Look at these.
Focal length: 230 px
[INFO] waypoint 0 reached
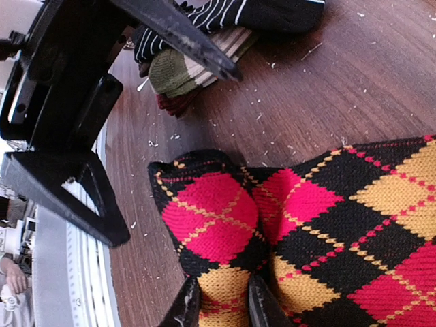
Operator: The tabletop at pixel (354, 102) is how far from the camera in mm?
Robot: 100 millimetres
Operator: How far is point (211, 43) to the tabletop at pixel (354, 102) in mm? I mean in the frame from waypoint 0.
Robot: 76 millimetres
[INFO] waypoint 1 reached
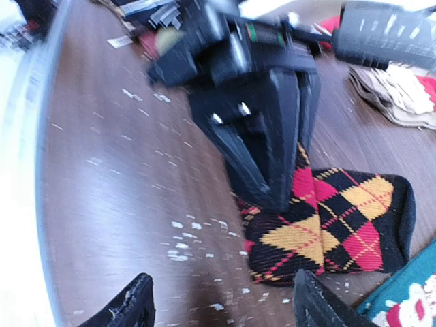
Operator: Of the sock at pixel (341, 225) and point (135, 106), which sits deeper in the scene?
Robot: point (135, 106)
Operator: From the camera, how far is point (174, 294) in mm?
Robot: 131 millimetres
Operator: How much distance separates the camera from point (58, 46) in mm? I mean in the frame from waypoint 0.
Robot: 79 millimetres
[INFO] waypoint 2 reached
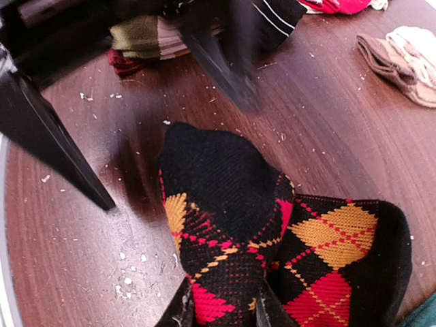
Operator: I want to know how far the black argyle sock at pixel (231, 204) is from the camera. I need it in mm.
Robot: 78 millimetres
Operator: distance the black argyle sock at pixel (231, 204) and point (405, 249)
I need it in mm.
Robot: 87 millimetres
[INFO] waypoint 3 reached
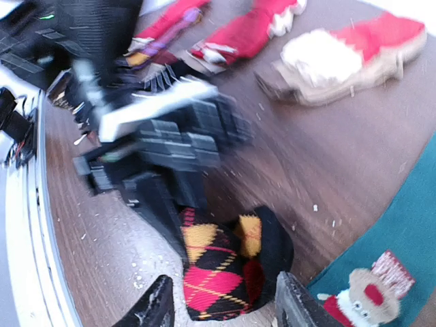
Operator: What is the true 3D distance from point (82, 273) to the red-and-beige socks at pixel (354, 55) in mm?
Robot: 423 millimetres
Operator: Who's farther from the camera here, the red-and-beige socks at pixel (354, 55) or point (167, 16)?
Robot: point (167, 16)
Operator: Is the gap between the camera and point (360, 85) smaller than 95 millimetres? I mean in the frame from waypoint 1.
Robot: no
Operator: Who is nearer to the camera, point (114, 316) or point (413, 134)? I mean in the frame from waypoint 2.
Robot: point (114, 316)
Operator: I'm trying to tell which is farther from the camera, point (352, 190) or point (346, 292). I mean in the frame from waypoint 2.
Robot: point (352, 190)
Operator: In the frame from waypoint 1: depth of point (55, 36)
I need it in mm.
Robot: 260 millimetres
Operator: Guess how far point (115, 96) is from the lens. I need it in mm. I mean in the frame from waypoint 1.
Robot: 203 millimetres
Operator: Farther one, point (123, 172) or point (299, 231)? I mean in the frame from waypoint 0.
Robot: point (123, 172)
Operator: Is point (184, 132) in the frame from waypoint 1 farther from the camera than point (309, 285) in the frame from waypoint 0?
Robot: yes
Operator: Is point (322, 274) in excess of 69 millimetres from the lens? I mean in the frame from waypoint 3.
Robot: yes
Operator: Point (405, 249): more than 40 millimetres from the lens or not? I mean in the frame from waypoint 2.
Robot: yes
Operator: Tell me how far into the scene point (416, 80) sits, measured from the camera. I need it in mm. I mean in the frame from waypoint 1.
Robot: 233 millimetres
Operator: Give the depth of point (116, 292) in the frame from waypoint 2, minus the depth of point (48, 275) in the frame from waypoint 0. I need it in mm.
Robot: -226 millimetres
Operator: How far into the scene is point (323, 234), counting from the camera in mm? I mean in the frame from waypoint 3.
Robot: 176 millimetres
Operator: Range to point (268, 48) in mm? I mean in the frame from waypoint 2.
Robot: 166 millimetres
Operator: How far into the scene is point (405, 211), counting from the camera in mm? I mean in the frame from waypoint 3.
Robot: 150 millimetres
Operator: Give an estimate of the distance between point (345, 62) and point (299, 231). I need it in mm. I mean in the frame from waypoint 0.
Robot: 94 millimetres
